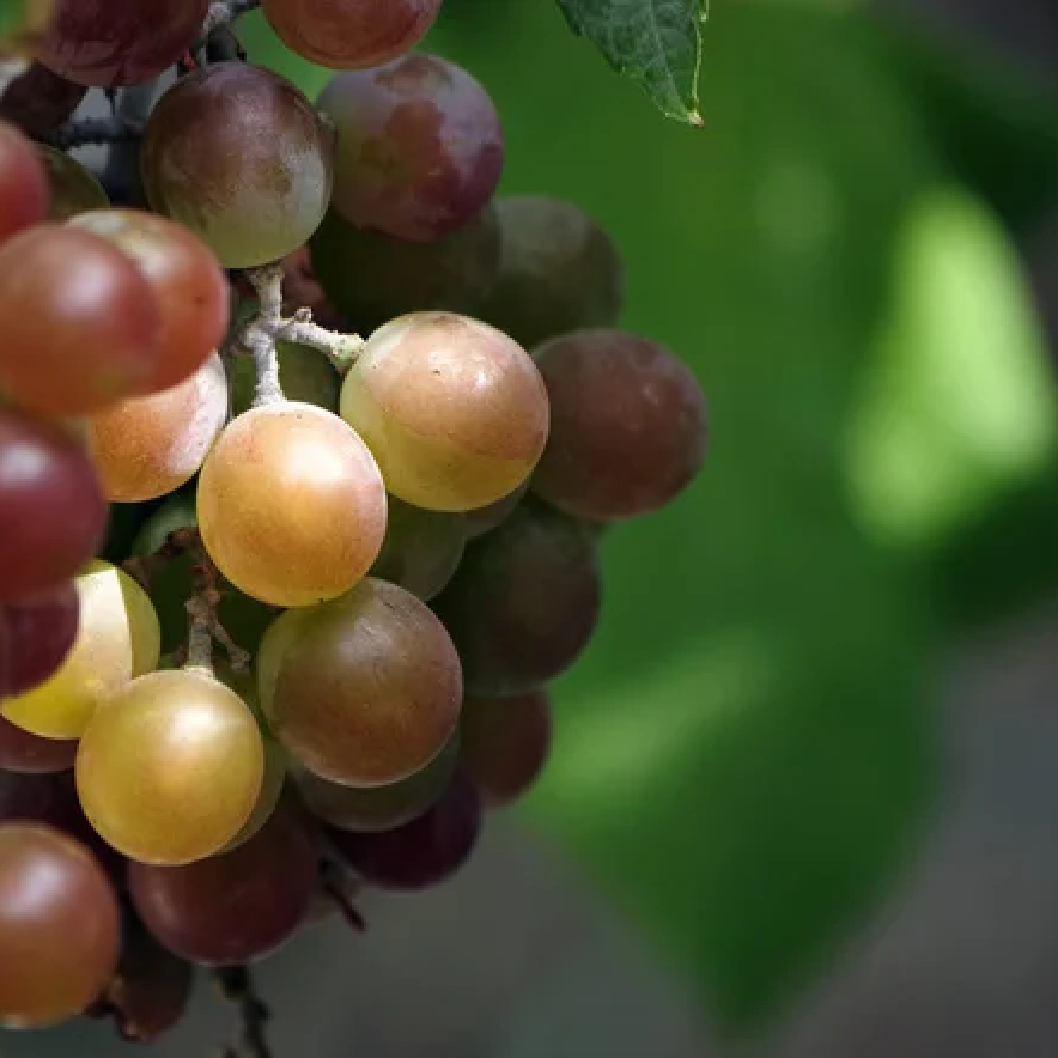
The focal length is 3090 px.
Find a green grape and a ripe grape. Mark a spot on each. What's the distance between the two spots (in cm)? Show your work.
Green grape: pixel (448, 410), depth: about 27.0 cm
Ripe grape: pixel (360, 685), depth: about 26.9 cm
Gap across the image: about 2.5 cm
Depth gap = 27.0 - 26.9 = 0.1 cm
Distance = sqrt(gap across the image^2 + depth gap^2) = sqrt(2.5^2 + 0.1^2) = 2.5 cm
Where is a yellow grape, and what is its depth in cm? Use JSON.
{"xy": [293, 503], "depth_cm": 25.9}
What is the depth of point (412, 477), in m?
0.275
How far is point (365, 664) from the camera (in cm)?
27.0
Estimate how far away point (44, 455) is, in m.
0.219
